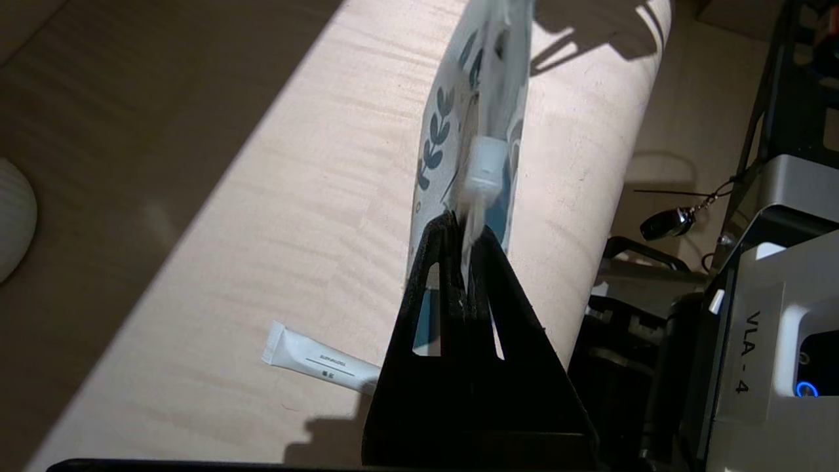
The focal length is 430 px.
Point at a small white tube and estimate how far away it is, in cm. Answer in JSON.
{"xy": [320, 362], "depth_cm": 18.9}
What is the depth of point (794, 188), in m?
0.353
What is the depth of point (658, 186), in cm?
113.8
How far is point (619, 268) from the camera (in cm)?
78.9
